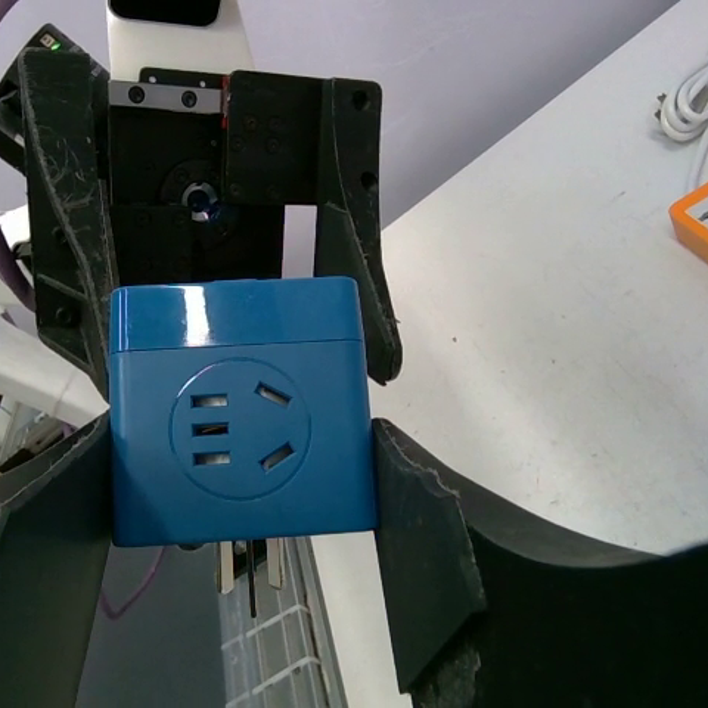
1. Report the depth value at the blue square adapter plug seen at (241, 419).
Around 4.9 in
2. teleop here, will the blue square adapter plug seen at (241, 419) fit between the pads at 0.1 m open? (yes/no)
Yes
